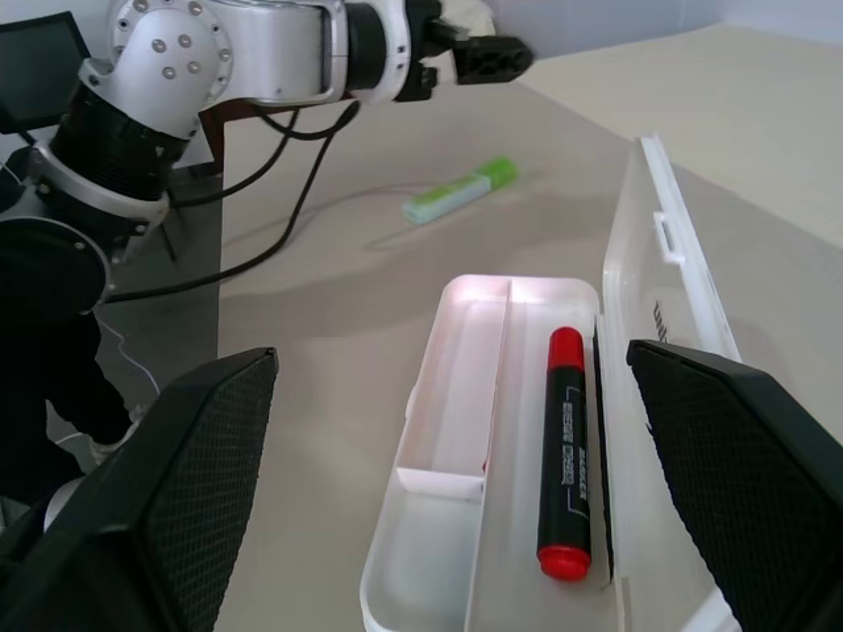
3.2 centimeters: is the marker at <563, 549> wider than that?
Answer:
nope
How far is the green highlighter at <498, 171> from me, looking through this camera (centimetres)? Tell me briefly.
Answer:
In camera coordinates, the green highlighter at <498, 171> has a depth of 43 centimeters.
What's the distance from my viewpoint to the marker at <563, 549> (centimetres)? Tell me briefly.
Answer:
The range from the camera to the marker at <563, 549> is 18 centimeters.
